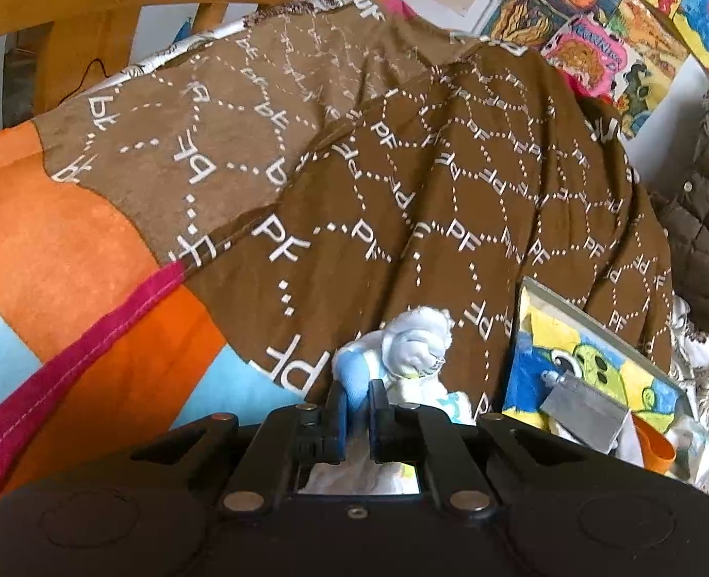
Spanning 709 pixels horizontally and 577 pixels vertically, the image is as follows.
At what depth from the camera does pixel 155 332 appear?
14.2cm

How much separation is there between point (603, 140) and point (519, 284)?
0.399 metres

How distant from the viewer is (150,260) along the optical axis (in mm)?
147

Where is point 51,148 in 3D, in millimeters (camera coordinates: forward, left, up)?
(159, 173, 81)

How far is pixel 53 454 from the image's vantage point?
0.288ft

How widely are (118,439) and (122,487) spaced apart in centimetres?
7.0

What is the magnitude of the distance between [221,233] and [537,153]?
47.5cm

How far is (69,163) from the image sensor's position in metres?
0.163

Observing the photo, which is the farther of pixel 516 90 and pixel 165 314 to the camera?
pixel 516 90

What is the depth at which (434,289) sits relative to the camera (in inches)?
10.52

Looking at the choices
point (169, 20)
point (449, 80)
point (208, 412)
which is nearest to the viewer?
point (208, 412)

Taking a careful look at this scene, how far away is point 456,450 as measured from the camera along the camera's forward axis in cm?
7.7

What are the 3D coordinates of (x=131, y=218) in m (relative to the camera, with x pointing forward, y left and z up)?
(0.152, 0.101, 0.032)

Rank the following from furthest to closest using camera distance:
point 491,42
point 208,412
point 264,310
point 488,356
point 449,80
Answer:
point 491,42
point 449,80
point 488,356
point 264,310
point 208,412

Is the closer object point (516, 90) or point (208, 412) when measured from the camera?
point (208, 412)

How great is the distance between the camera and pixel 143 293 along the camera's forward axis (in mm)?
137

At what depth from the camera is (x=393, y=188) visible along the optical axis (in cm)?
33.9

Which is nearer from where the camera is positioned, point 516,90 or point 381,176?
point 381,176

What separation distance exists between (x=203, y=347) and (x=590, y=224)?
0.544 metres

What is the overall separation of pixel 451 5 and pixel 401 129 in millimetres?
705

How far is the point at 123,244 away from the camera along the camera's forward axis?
0.143 m

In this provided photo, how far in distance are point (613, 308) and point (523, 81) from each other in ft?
1.305

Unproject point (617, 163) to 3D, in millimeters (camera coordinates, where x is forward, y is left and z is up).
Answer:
(524, -451, 217)
